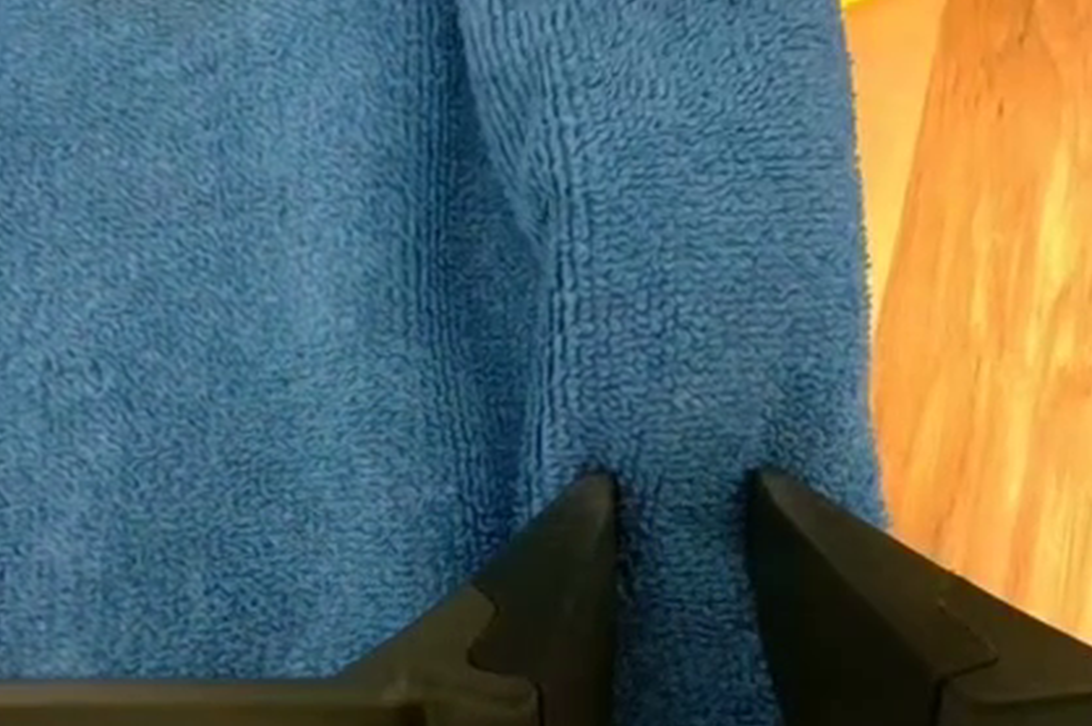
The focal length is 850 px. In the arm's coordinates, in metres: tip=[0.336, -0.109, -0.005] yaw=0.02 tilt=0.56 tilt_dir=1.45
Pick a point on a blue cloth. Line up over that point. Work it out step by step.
Blue cloth: at (309, 225)
Where the gripper would land: (676, 511)
Error right in the image ≈ -0.050 m
Error up in the image ≈ 0.040 m
Image right, in the arm's axes = (cos(yaw), sin(yaw)) = (cos(0.02), sin(0.02)) = (1.000, 0.020)
Image up, in the arm's axes = (-sin(yaw), cos(yaw)) = (-0.020, 1.000)
Move = error right × image right + error up × image up = -0.050 × (1.000, 0.020) + 0.040 × (-0.020, 1.000) = (-0.051, 0.039) m
Goal = tip + move = (0.336, -0.109) + (-0.051, 0.039) = (0.285, -0.070) m
Length of the move = √((-0.051)² + 0.039²) = 0.064 m
Lined up before moving (within 0.02 m)? 0.064 ≥ 0.02, so no
